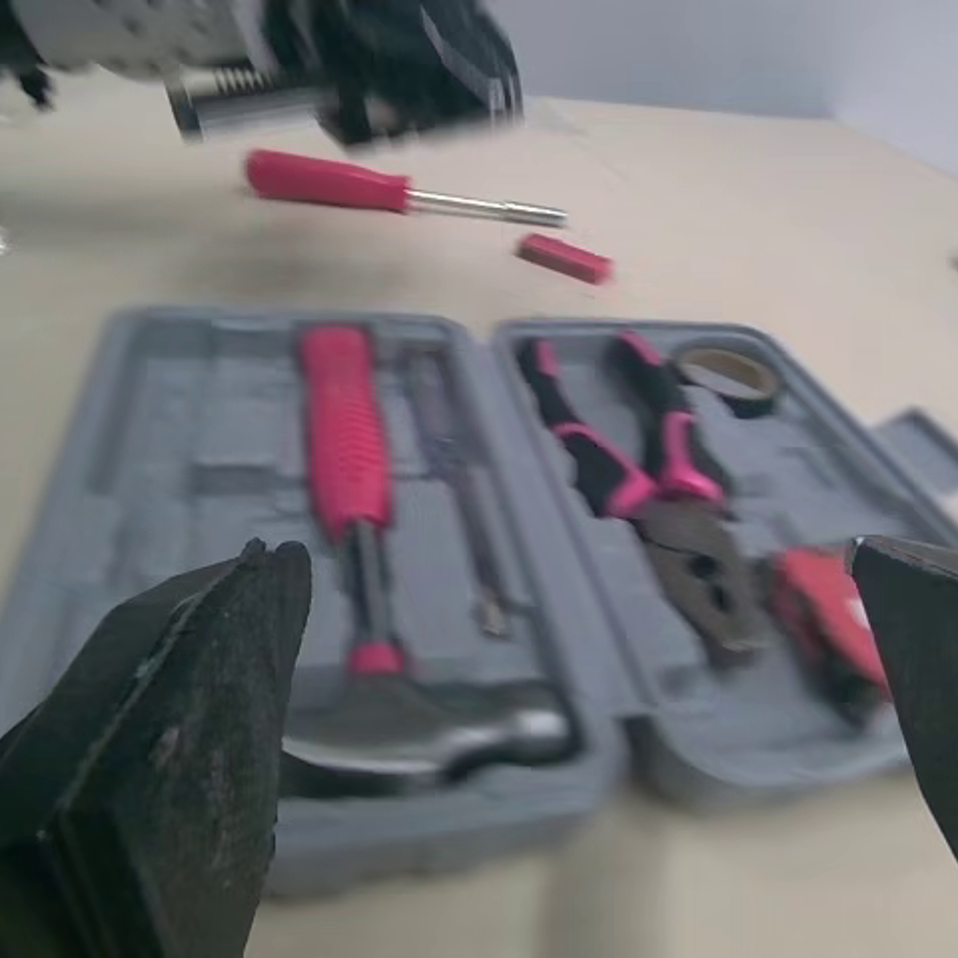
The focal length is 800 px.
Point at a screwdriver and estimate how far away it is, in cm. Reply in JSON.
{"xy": [294, 178], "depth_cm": 41.6}
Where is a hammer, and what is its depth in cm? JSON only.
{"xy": [396, 737], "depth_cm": 15.5}
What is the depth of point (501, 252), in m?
0.417
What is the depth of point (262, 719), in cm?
8.2
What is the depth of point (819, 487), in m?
0.261
